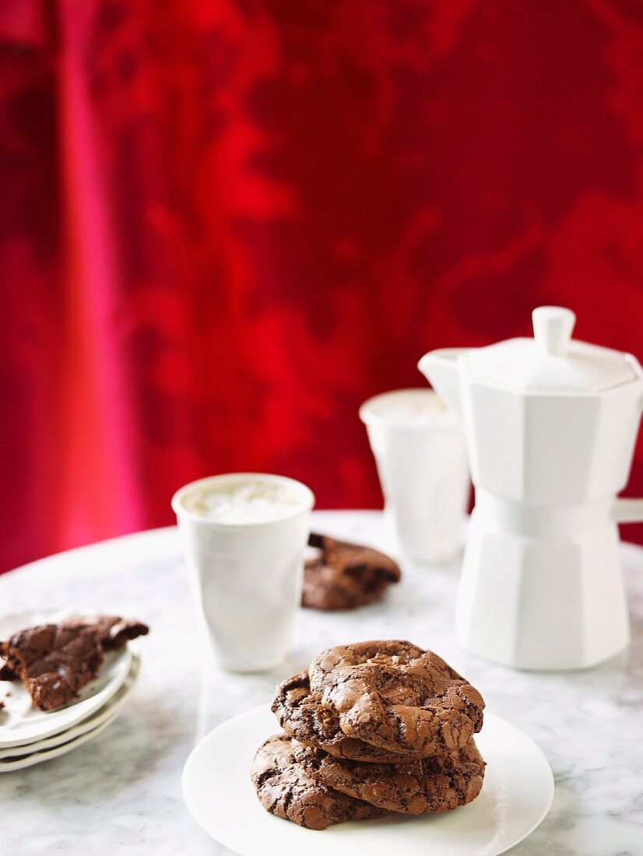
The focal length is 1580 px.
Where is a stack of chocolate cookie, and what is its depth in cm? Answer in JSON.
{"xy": [371, 737], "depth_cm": 64.7}
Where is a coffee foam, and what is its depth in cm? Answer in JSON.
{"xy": [243, 501], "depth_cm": 83.8}
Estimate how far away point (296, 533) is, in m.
0.81
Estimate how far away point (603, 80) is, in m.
1.12
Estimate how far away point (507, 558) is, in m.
0.81
